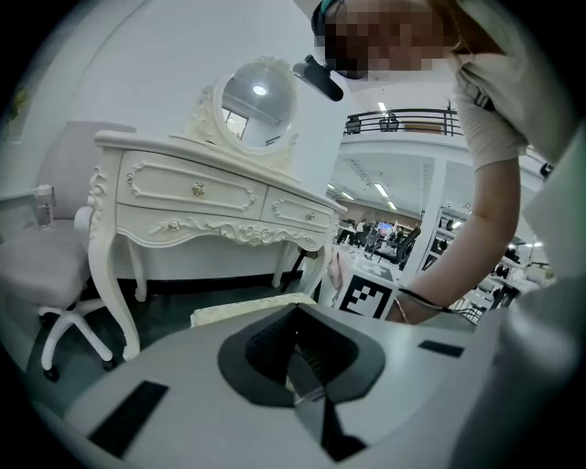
Prompt: How do point (x=229, y=179) and point (x=367, y=165) compare, which is closer to the camera? Tell me briefly.
Response: Point (x=229, y=179) is the nearer one.

Prompt: distance camera point (x=343, y=111)
Tell me briefly.
Response: It's roughly 103.5 cm from the lens.

Prompt: Seen from the camera, which is farther off, point (x=203, y=220) or point (x=296, y=114)? Tell me briefly.
Response: Point (x=296, y=114), it's more distant.

Prompt: Measure the straight-line distance from point (x=343, y=111) to point (x=352, y=150). Tell me briefly.
Response: About 212.1 cm, straight-line.

